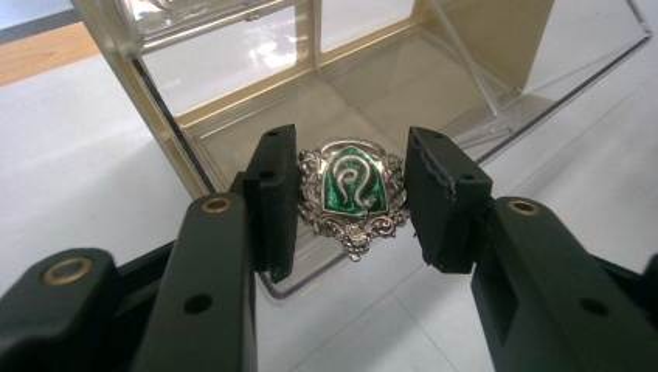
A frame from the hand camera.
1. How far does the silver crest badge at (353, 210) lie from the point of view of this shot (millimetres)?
Somewhere near 85 mm.
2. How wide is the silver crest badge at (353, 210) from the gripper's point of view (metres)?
Just about 0.030 m.
